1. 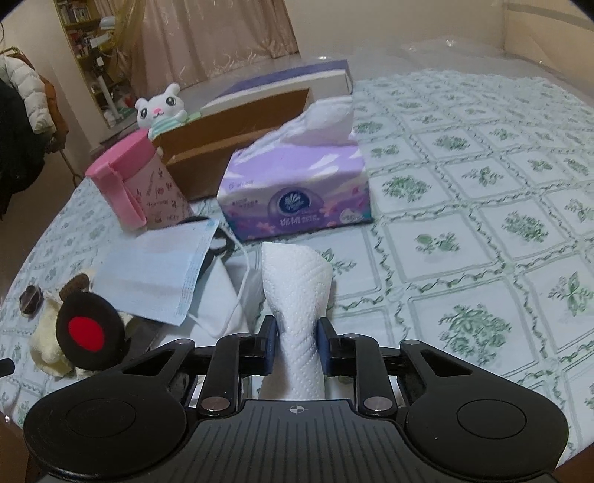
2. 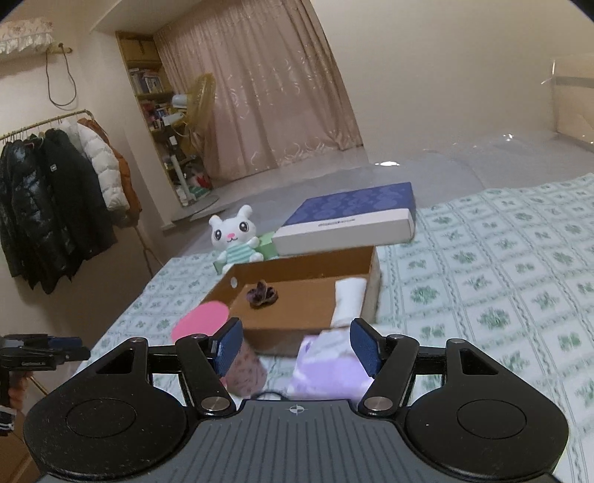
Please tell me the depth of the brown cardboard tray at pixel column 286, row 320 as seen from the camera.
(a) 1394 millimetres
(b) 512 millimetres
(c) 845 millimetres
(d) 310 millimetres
b
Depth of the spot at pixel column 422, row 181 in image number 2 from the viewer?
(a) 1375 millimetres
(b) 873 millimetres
b
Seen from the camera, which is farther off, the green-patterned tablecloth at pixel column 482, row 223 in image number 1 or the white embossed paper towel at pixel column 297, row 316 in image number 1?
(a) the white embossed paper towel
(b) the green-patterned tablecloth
b
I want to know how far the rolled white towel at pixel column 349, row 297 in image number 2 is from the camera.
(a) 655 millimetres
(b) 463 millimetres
b
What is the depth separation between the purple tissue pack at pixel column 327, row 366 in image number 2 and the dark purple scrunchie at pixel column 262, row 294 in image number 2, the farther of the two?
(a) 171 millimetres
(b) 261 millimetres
b
